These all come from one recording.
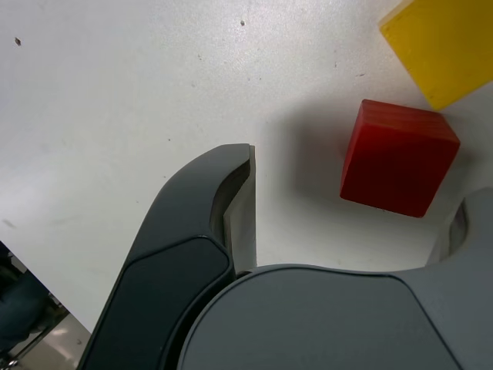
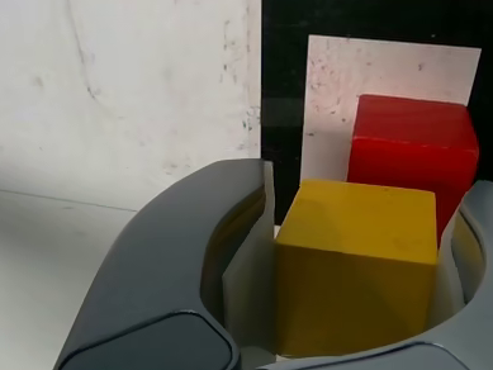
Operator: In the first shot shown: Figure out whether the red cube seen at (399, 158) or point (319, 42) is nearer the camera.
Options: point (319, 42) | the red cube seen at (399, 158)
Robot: the red cube seen at (399, 158)
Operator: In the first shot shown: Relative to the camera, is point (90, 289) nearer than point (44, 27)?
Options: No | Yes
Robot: No
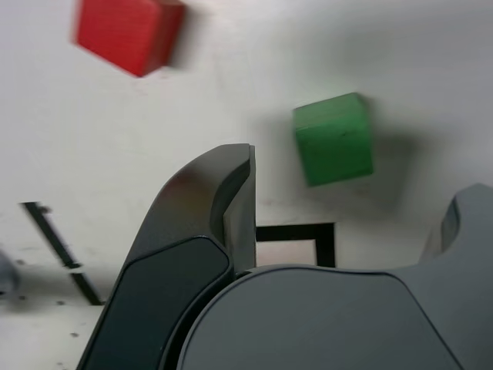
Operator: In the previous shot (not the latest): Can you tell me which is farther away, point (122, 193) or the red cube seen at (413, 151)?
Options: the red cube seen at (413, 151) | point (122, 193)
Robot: point (122, 193)
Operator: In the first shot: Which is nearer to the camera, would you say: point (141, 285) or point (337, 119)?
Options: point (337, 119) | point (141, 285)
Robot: point (141, 285)
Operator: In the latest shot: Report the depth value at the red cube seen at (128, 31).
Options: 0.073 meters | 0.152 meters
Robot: 0.152 meters
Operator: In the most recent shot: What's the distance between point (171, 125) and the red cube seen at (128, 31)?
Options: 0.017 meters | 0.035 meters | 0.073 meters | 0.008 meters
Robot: 0.073 meters
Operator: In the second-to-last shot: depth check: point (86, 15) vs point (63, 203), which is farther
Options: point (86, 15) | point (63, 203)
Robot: point (63, 203)
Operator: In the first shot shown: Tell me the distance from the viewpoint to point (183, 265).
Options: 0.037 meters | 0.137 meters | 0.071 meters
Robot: 0.071 meters
